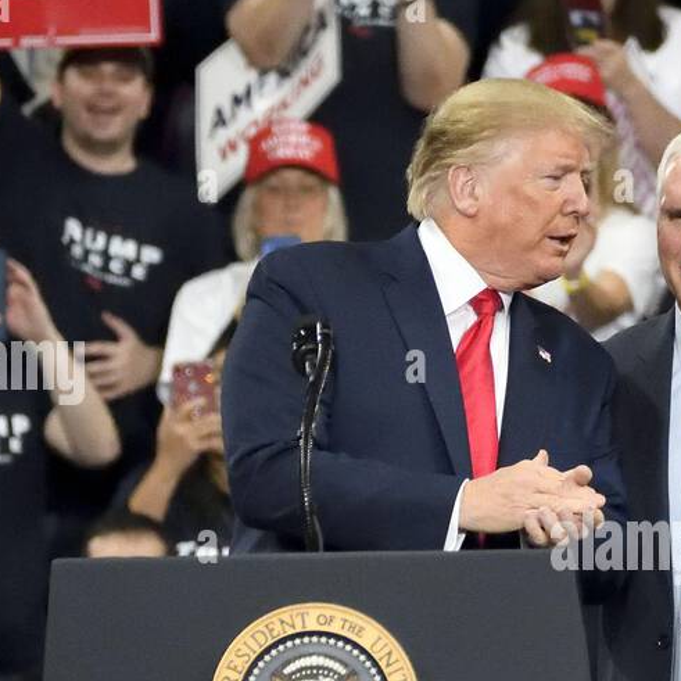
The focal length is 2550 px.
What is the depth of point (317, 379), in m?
2.62
